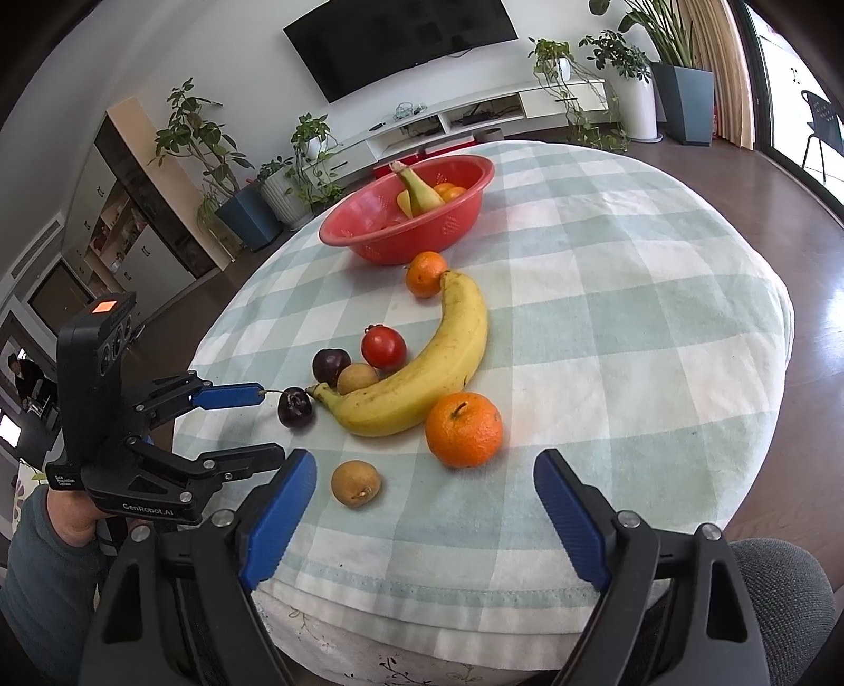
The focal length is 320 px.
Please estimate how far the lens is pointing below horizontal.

Around 42°

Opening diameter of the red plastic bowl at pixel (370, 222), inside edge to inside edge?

Around 7.1 in

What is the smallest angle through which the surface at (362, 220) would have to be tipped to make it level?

Around 64°

